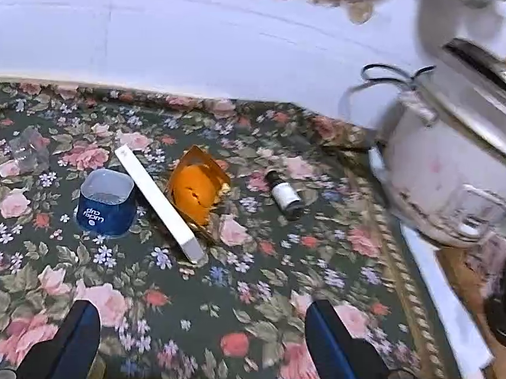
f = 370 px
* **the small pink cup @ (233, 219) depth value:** Not found
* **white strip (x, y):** (159, 205)
